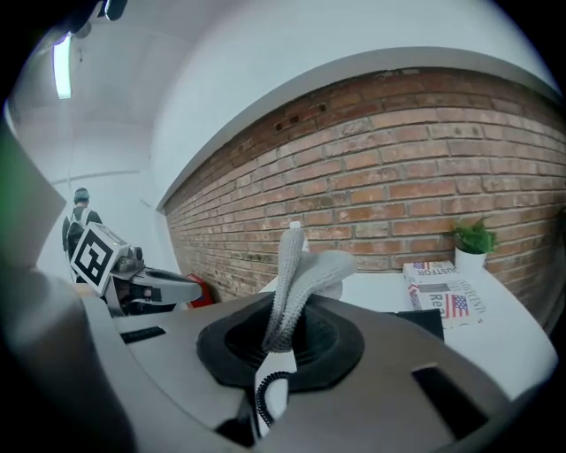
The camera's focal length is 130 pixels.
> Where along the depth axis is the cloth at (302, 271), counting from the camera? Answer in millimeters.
Somewhere near 102 millimeters.
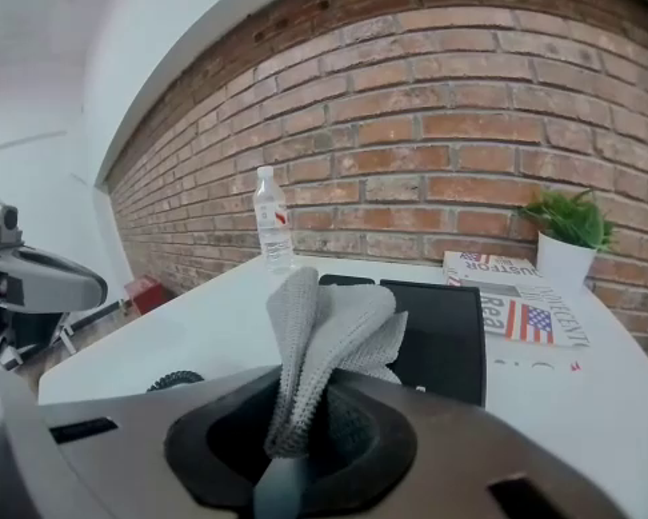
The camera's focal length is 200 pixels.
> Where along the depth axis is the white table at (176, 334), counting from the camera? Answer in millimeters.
Somewhere near 248 millimeters.
